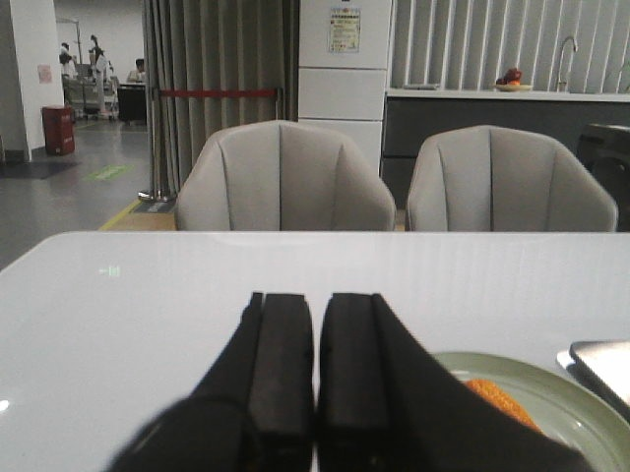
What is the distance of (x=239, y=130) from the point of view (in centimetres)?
115.7

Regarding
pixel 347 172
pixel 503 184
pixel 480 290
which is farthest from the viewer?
pixel 503 184

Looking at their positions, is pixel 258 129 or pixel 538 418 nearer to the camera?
pixel 538 418

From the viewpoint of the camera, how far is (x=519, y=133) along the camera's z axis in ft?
4.05

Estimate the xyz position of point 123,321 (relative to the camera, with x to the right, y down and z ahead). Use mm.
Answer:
(-220, 123, 557)

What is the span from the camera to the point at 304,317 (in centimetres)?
10.1

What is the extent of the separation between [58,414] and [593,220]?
3.638 ft

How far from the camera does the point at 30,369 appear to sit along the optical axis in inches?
18.31

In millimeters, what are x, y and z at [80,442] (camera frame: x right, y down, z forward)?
(-181, 176, 375)

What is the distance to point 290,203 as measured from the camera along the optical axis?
3.837 feet

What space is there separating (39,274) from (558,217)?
42.47 inches

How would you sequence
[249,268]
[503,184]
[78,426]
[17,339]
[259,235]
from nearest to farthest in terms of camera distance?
[78,426] → [17,339] → [249,268] → [259,235] → [503,184]

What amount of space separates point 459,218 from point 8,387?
1.00 m

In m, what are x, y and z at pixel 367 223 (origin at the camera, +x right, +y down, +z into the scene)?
(0.118, 0.022, 1.101)

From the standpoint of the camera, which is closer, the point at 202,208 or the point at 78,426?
the point at 78,426

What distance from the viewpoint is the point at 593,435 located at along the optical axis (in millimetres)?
374

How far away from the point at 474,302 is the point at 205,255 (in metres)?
0.40

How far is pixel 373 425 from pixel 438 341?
484 millimetres

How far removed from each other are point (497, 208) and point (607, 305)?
0.61m

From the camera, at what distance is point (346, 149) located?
3.791ft

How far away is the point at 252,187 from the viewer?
3.745 ft

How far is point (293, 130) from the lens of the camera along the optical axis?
118.3cm

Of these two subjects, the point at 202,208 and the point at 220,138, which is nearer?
the point at 202,208
